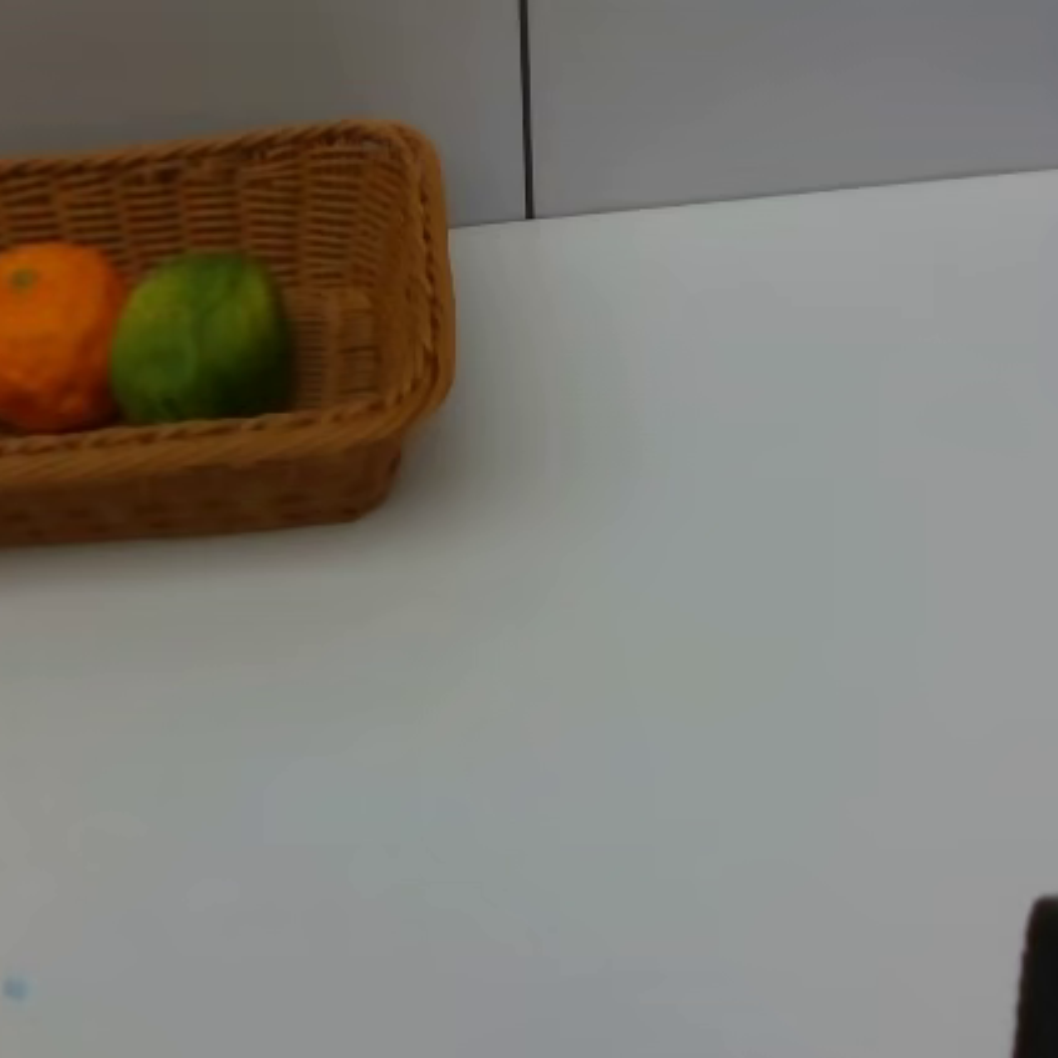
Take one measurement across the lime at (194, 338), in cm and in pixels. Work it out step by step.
Physical span ≈ 6.3 cm
Endpoints: (115, 338), (292, 338)
Apparent span = 292 − 115 = 177 px
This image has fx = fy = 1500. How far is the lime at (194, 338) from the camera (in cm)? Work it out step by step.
Distance = focal length × physical span / apparent span = 1500 × 6.3 / 177 = 53.4 cm
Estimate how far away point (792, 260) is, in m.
0.63
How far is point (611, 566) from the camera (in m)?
0.52
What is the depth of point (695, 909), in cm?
42.2
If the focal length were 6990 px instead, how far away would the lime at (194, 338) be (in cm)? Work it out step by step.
Distance = focal length × physical span / apparent span = 6990 × 6.3 / 177 = 248.8 cm
